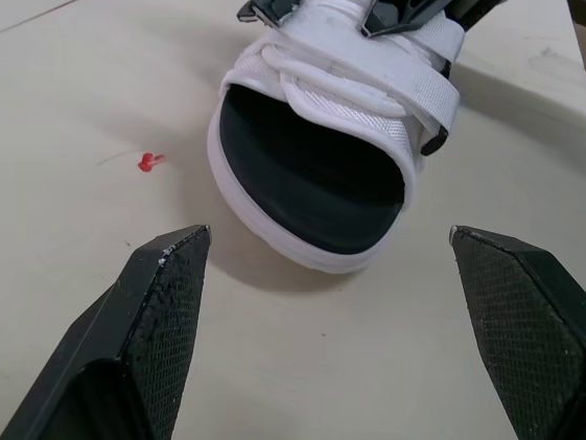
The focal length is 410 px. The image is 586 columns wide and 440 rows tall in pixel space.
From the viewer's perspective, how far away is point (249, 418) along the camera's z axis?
4.78 inches

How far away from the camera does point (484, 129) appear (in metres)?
0.286

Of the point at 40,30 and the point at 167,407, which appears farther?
the point at 40,30

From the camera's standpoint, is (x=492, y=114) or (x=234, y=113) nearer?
(x=234, y=113)

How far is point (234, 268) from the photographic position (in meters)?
0.171

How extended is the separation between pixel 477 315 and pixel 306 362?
0.076 metres

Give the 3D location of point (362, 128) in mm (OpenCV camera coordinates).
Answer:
(28, -37, 163)

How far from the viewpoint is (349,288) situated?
17.5 centimetres

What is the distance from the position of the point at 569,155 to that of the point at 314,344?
0.248 metres

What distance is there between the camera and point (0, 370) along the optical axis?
132 mm

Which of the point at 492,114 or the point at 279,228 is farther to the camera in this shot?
the point at 492,114

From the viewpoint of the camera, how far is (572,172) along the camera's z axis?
0.272 metres

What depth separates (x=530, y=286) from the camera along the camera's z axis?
0.070m

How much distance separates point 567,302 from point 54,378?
77 mm

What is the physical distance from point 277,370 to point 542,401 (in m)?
0.092

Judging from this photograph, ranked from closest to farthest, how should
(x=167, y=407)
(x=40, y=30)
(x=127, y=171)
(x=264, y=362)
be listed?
(x=167, y=407) < (x=264, y=362) < (x=127, y=171) < (x=40, y=30)

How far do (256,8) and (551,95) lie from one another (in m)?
0.296

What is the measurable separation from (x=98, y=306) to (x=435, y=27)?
0.190 meters

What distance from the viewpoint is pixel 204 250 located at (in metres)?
0.100

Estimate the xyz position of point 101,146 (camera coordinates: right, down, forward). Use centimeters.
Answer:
(-9.5, -3.6, 20.3)

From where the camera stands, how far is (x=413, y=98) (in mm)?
165

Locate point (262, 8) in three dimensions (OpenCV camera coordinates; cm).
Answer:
(-1.2, -8.7, 16.6)

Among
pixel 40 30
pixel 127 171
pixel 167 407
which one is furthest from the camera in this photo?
pixel 40 30
